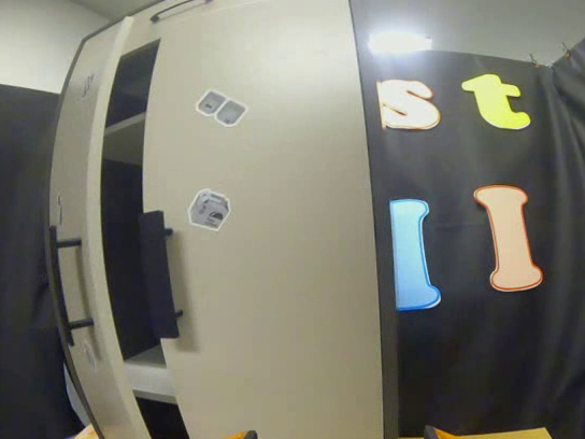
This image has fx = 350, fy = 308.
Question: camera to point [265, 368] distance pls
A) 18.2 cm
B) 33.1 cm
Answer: B) 33.1 cm

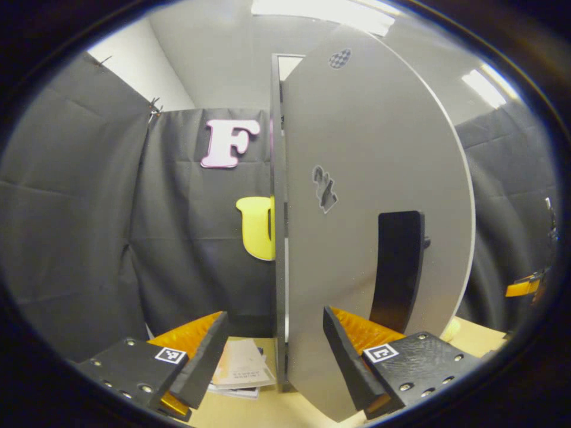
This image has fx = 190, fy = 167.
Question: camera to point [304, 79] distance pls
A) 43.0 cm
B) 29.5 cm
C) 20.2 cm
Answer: B) 29.5 cm

